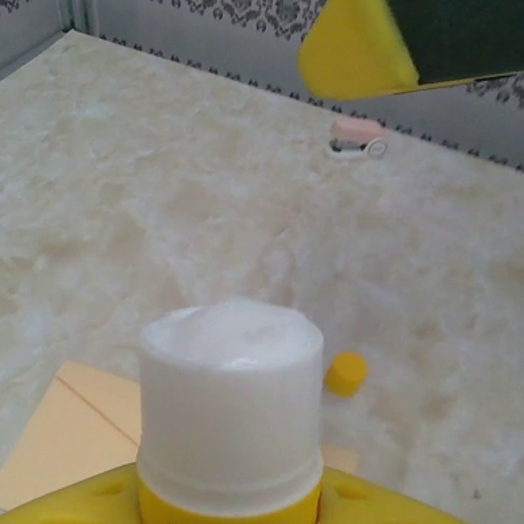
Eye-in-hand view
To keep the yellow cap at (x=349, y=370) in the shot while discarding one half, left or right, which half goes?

left

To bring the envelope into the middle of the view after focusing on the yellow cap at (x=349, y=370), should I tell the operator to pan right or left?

left

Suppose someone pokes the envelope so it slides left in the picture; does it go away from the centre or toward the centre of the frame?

away from the centre

